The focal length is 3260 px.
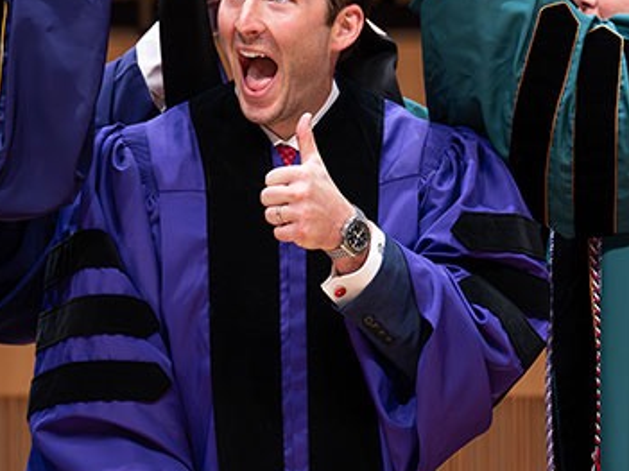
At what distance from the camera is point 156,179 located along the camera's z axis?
5019 millimetres

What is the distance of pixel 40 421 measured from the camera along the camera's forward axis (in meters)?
4.80

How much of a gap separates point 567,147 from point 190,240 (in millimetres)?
675

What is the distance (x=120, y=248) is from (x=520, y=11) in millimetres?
791

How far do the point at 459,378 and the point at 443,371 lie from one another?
1.1 inches

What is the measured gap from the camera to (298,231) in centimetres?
436

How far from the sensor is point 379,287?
4.49 meters

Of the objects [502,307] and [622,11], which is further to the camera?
[622,11]

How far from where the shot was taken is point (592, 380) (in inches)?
219

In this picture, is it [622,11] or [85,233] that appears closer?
[85,233]

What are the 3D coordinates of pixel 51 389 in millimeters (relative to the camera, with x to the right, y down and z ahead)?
(-388, 227, 4802)

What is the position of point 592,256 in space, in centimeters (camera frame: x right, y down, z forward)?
(47, 4, 558)

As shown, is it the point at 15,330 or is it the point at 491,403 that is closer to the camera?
the point at 491,403

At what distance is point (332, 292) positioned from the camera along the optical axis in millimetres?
4512

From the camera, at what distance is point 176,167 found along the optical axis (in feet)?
16.5

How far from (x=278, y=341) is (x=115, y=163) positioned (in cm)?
41

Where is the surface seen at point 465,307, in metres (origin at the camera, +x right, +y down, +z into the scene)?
(0.22, 0.10, 4.68)

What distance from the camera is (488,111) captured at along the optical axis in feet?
17.2

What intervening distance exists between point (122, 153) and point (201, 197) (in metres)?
0.16

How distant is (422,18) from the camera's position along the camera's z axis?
5.39 m

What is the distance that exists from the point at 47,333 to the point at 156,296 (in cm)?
17
